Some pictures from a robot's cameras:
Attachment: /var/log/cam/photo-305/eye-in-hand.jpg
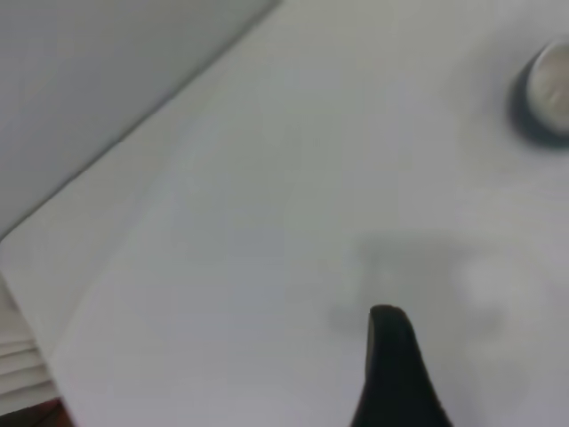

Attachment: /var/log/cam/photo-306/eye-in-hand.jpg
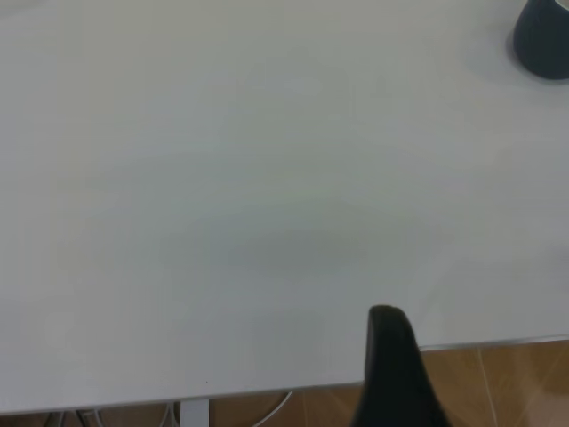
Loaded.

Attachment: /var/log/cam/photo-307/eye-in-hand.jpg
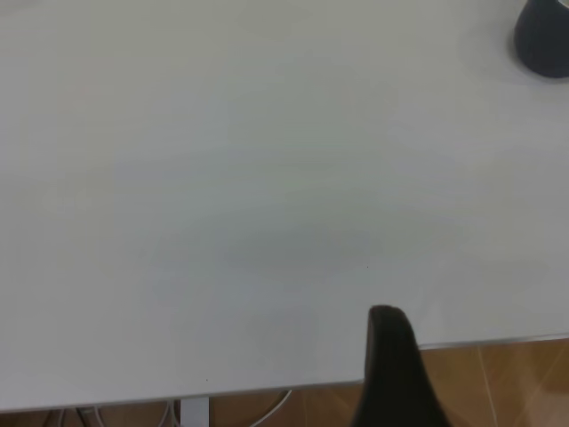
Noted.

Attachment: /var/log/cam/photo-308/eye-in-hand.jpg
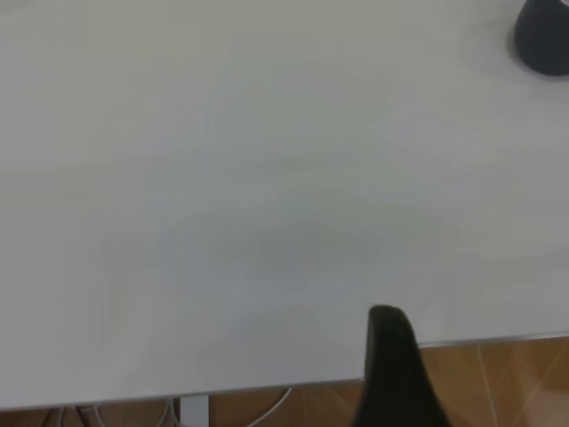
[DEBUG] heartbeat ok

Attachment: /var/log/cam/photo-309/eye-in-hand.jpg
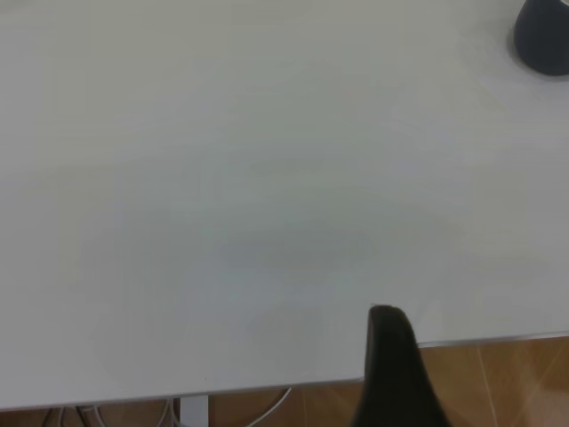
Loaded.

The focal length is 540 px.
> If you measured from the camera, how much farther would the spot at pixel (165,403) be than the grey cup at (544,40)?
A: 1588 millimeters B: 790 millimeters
B
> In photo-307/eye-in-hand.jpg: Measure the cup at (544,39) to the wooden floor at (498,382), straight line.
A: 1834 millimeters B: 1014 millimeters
B
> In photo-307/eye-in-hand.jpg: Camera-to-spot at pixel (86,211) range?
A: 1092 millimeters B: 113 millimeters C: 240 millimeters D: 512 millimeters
D
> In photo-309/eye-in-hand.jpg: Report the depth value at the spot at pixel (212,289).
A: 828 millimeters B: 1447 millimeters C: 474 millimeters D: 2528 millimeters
C
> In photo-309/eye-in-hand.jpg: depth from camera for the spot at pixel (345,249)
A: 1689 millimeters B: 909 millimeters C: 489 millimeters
C
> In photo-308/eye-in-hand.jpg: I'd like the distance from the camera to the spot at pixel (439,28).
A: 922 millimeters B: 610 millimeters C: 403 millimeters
B
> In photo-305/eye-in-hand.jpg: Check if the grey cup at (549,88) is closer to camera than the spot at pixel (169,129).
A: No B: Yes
B
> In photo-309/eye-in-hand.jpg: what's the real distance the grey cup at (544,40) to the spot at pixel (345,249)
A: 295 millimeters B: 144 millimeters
A
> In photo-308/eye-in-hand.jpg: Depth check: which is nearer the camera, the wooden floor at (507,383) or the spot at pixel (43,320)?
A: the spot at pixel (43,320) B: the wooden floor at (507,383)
A
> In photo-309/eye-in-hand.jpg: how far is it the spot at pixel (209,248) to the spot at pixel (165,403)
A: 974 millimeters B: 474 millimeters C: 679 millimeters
A
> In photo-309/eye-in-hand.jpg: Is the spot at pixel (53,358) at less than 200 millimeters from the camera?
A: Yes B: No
B
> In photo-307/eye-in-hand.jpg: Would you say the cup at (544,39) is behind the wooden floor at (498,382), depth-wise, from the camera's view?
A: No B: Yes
A
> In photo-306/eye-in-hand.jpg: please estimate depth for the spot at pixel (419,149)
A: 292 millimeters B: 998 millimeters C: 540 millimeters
C
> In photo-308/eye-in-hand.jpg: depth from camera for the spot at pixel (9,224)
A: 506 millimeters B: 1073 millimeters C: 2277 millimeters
A
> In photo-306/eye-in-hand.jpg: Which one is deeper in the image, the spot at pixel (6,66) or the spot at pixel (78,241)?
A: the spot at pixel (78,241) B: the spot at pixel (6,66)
B
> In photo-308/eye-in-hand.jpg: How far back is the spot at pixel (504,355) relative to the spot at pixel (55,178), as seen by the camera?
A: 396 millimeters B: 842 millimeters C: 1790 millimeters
B
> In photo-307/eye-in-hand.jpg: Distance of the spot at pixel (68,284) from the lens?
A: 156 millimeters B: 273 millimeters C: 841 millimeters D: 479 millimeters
D
